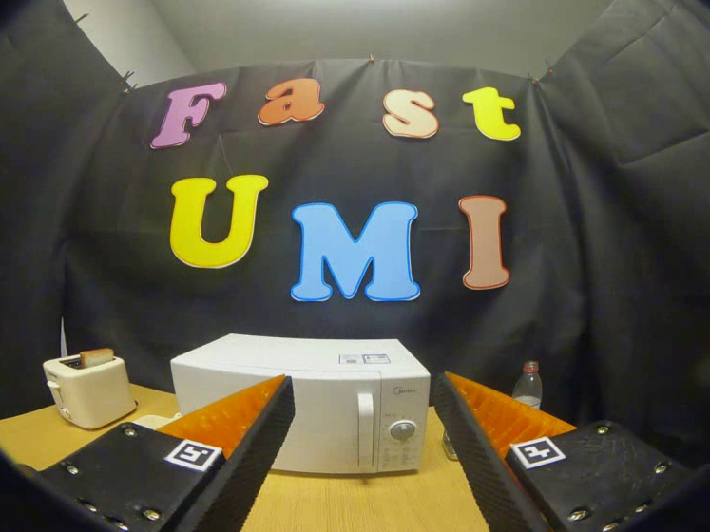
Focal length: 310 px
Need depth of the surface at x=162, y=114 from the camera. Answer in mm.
878
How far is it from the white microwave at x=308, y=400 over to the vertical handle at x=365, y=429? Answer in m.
0.096
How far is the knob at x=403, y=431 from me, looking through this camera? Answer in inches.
15.6
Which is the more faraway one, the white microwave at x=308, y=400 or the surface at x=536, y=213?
surface at x=536, y=213
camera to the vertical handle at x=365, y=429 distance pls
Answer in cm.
39.0
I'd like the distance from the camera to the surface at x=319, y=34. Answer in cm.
151.6
